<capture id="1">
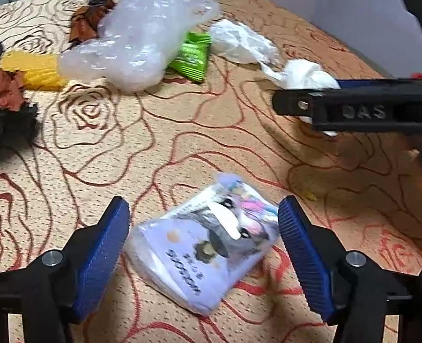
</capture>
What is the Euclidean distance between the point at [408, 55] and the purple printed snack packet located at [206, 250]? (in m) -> 2.139 m
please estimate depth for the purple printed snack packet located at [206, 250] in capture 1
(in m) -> 0.123 m
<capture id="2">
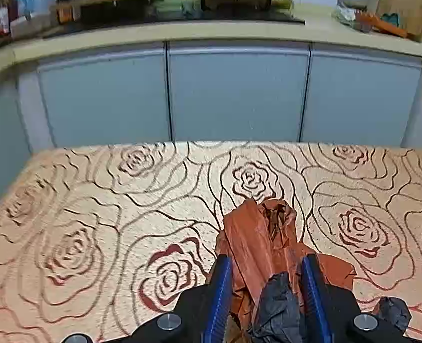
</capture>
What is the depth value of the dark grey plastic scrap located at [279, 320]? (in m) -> 0.088 m
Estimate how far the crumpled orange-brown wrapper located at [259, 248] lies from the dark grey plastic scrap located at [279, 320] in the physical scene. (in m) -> 0.032 m
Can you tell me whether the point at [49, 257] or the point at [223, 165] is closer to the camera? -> the point at [49, 257]
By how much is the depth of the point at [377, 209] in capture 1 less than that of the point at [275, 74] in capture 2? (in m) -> 0.565 m
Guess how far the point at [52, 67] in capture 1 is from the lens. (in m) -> 0.211 m
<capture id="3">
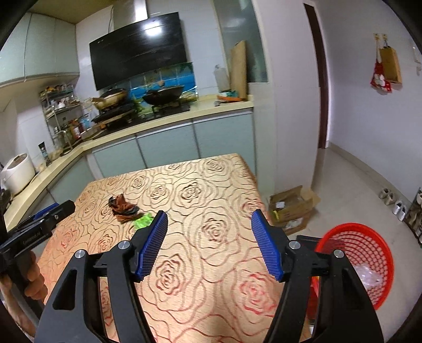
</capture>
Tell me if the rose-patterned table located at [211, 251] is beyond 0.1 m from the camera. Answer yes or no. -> yes
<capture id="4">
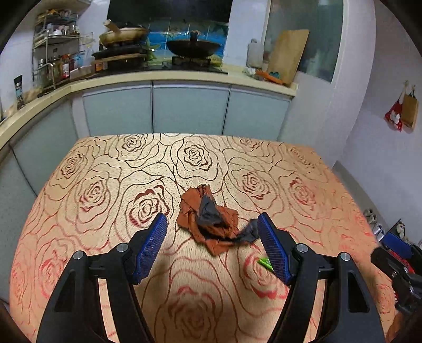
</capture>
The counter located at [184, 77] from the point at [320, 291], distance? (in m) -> 0.794 m
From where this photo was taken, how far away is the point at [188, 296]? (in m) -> 0.127 m
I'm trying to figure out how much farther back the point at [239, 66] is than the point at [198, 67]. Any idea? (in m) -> 0.333 m
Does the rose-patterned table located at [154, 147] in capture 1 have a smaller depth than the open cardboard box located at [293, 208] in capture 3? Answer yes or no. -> yes
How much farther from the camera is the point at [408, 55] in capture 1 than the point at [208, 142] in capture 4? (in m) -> 1.203 m
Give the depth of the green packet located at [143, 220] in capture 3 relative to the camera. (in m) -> 0.325 m
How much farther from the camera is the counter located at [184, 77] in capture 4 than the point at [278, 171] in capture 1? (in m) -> 0.419 m
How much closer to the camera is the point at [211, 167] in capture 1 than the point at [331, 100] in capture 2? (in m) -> 0.602 m
